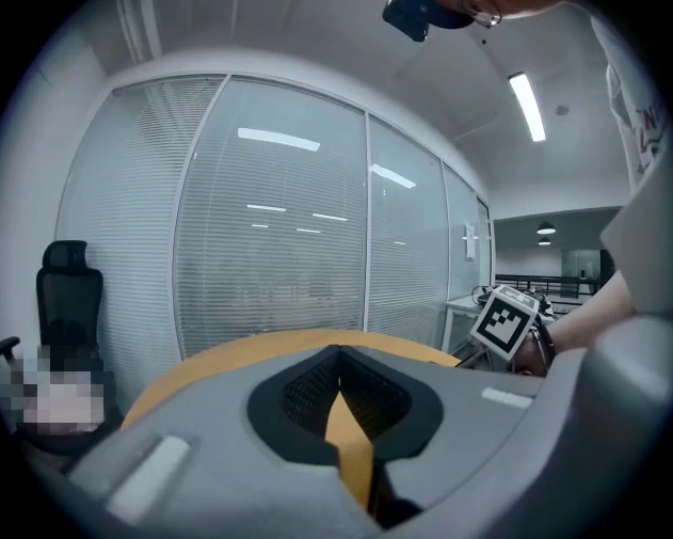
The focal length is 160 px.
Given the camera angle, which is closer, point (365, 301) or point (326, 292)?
point (326, 292)

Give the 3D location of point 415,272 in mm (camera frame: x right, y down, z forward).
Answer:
(666, 28, 1277)

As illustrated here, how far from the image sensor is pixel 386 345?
667 millimetres

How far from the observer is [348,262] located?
3.259ft

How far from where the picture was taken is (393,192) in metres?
1.148

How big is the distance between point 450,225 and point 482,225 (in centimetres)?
137.4

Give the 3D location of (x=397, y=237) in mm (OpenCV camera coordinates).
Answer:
(464, -245, 1170)

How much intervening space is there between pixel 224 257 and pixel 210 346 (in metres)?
0.466

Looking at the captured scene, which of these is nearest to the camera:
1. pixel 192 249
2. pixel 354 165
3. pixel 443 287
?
pixel 192 249

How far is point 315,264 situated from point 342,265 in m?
0.176

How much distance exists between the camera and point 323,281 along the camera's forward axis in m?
0.927

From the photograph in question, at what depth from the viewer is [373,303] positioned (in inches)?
42.77

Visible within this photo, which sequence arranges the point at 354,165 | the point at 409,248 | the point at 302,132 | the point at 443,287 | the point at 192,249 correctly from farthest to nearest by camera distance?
the point at 443,287 > the point at 409,248 > the point at 354,165 > the point at 302,132 > the point at 192,249

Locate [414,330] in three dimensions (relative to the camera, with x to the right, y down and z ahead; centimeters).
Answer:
(69.4, 54.6, 130.7)

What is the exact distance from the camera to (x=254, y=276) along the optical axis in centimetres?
76.5

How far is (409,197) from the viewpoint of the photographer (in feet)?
4.044

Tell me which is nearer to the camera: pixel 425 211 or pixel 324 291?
pixel 324 291

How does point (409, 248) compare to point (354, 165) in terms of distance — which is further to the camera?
point (409, 248)

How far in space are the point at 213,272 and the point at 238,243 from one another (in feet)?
0.615

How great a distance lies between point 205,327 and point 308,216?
2.651 feet

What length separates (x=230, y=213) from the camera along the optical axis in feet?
2.306

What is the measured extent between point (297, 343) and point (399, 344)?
465 millimetres

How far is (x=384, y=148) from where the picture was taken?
1.114 m
